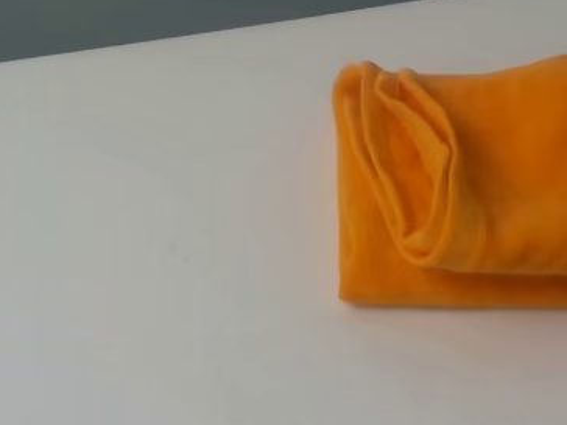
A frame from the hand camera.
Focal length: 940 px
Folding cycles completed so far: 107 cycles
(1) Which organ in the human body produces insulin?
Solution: The pancreas
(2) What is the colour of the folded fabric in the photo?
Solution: Bright orange
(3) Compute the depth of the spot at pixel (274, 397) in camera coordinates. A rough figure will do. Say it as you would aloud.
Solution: Four hundred eighty-two millimetres
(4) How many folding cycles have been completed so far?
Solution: 107 cycles
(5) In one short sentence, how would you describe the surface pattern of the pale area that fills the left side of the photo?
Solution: The pale surface is plain and mostly unmarked.
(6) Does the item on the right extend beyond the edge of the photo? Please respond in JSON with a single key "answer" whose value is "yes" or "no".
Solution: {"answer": "yes"}
